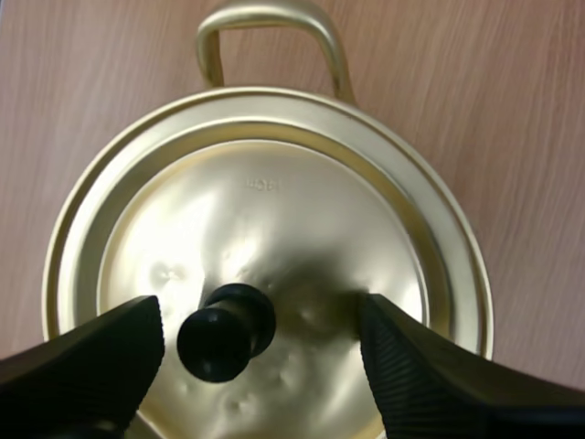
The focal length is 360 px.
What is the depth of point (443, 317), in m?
0.124
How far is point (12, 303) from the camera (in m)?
0.243
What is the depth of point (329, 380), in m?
0.130
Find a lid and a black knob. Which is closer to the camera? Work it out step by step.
Lid: pixel (277, 191), depth ~ 13.3 cm
Black knob: pixel (230, 331), depth ~ 10.6 cm
Compare the depths: 10.6 < 13.3
Closer to the camera: black knob
